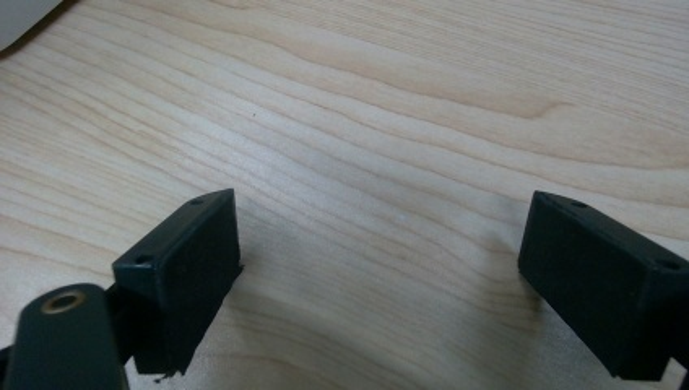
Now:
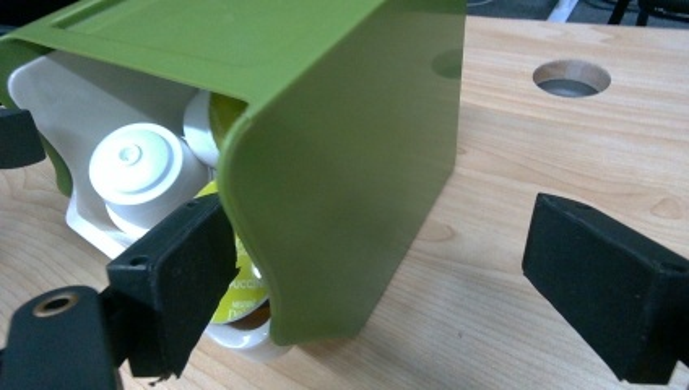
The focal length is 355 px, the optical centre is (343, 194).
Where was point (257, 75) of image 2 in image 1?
out of view
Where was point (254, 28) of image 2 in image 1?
out of view
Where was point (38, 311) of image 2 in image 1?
on the gripper
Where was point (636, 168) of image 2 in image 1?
out of view
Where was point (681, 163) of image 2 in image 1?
out of view
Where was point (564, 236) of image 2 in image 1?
on the gripper
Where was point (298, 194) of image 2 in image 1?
out of view
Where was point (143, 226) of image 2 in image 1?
out of view
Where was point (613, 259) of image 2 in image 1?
on the gripper
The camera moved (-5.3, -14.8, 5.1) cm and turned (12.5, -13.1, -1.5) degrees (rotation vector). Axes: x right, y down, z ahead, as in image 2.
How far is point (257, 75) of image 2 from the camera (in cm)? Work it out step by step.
Match in image 1: out of view, so can't triangulate
Estimated depth ≈ 7.9 cm
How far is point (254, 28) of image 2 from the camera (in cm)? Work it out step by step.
Match in image 1: out of view, so can't triangulate
Estimated depth ≈ 10.4 cm
